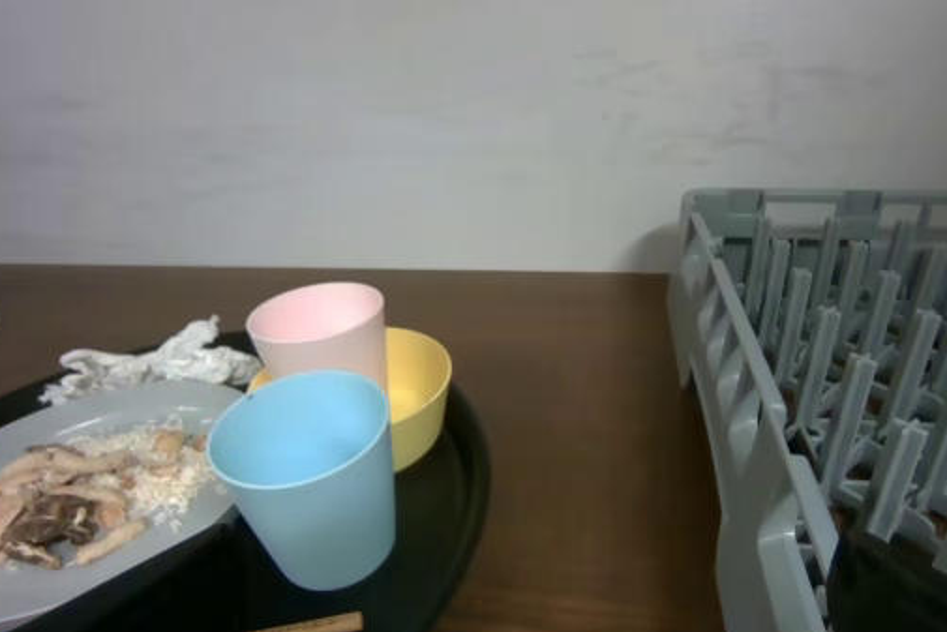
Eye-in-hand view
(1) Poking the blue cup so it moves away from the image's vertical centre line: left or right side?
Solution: right
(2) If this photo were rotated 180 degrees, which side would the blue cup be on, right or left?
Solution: right
